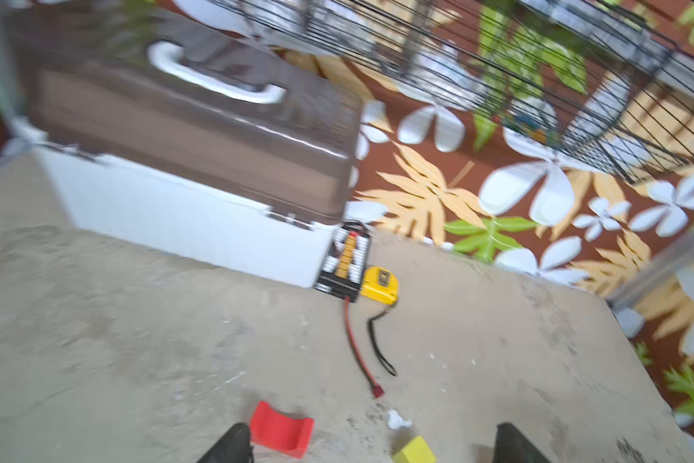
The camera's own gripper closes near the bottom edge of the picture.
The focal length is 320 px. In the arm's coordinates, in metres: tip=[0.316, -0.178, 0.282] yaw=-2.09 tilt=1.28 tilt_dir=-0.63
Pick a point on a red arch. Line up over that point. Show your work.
Red arch: pixel (280, 429)
Where the gripper would land: below the image
Gap right in the image ≈ -0.001 m
Gap up in the image ≈ 0.089 m
Image right, in the arm's axes = (cos(yaw), sin(yaw)) = (cos(-2.09), sin(-2.09)) = (-0.496, -0.868)
Image up, in the arm's axes = (-sin(yaw), cos(yaw)) = (0.868, -0.496)
Move = gap right × image right + gap up × image up = -0.001 × (-0.496, -0.868) + 0.089 × (0.868, -0.496) = (0.078, -0.043) m
Target = tip + move = (0.316, -0.178) + (0.078, -0.043) = (0.394, -0.221) m
Distance to move = √(0.078² + (-0.043)²) = 0.089 m
Lined up before the move (within 0.02 m)? 0.089 ≥ 0.02, so no
